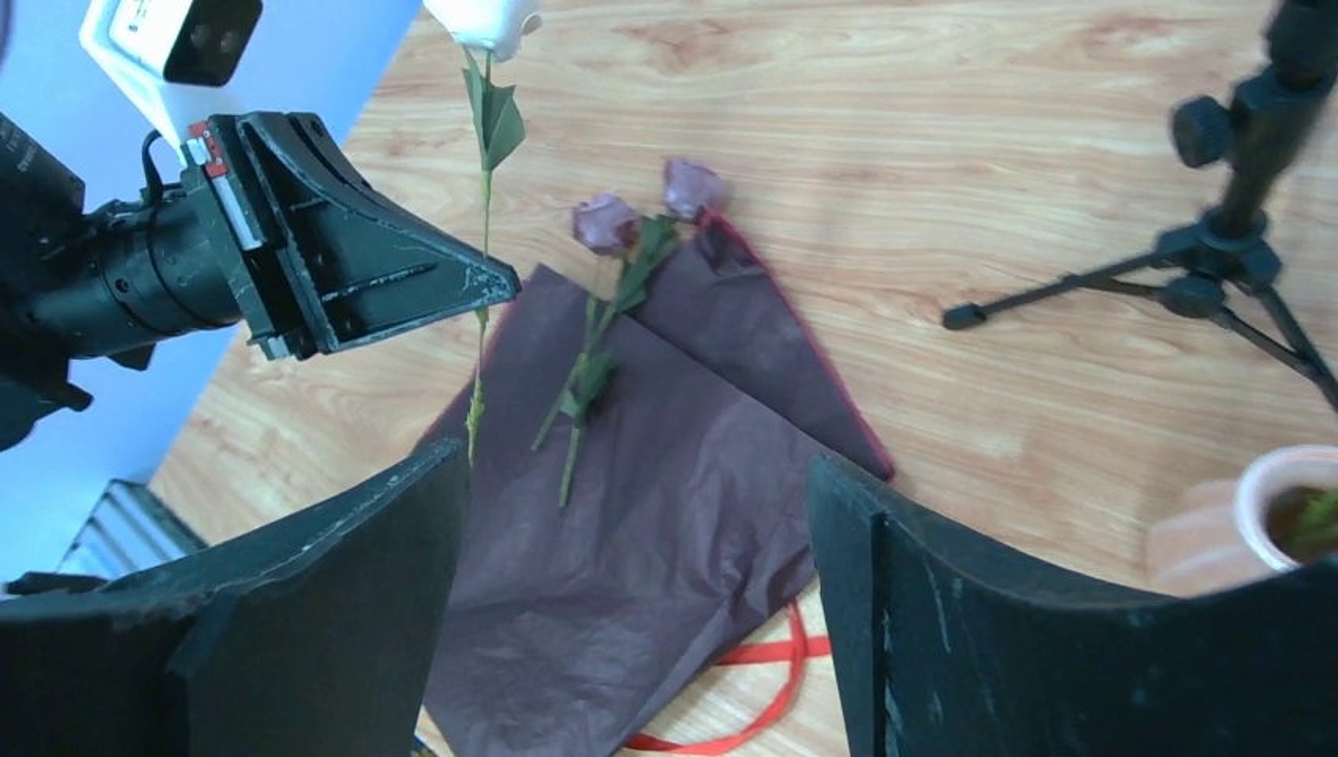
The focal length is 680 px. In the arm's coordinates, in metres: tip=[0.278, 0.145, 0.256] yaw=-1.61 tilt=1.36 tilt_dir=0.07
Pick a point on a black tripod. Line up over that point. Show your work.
Black tripod: pixel (1252, 133)
Spot straight below the gripper: (866, 596)
Offset right in the image ≈ 0.160 m
Offset up in the image ≈ 0.105 m
Image right, in the arm's axes = (cos(yaw), sin(yaw)) = (cos(-1.61), sin(-1.61)) = (-0.039, -0.999)
Image up, in the arm's axes = (-sin(yaw), cos(yaw)) = (0.999, -0.039)
Move = offset right × image right + offset up × image up = 0.160 × (-0.039, -0.999) + 0.105 × (0.999, -0.039) = (0.099, -0.164) m
New position = tip + move = (0.278, 0.145) + (0.099, -0.164) = (0.377, -0.019) m
Length of the move = √(0.099² + (-0.164)²) = 0.192 m
Already lined up (within 0.02 m)? 0.192 ≥ 0.02, so no
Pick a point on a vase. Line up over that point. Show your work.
Vase: pixel (1214, 552)
Spot straight below the gripper: (866, 596)
Offset right in the image ≈ 0.127 m
Offset up in the image ≈ -0.007 m, after correcting for the viewing angle (in raw pixels, the point is above the landing spot)
Image right, in the arm's axes = (cos(yaw), sin(yaw)) = (cos(-1.61), sin(-1.61)) = (-0.039, -0.999)
Image up, in the arm's axes = (-sin(yaw), cos(yaw)) = (0.999, -0.039)
Move = offset right × image right + offset up × image up = 0.127 × (-0.039, -0.999) + (-0.007) × (0.999, -0.039) = (-0.012, -0.127) m
New position = tip + move = (0.278, 0.145) + (-0.012, -0.127) = (0.266, 0.018) m
Length of the move = √((-0.012)² + (-0.127)²) = 0.128 m
Already lined up (within 0.02 m)? 0.128 ≥ 0.02, so no
